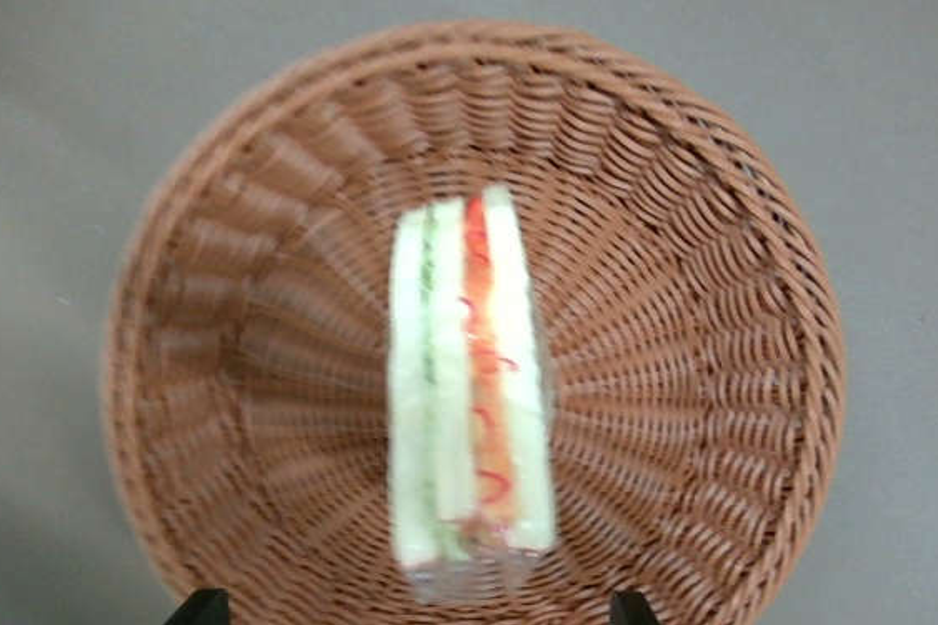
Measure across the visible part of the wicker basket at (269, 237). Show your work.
Real size: about 28.9 cm
Edges: (153, 563), (789, 202)
Size in pixels = sqrt((789 - 153)^2 + (563 - 202)^2) = 731 px
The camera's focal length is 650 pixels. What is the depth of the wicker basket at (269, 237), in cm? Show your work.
Distance from the camera = focal length * real size / size in pixels = 650 * 28.9 / 731 = 25.7 cm
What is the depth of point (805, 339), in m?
0.247
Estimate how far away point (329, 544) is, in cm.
30.9
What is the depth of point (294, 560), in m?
0.306
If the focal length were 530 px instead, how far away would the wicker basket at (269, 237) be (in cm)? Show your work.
Distance from the camera = focal length * real size / size in pixels = 530 * 28.9 / 731 = 21.0 cm
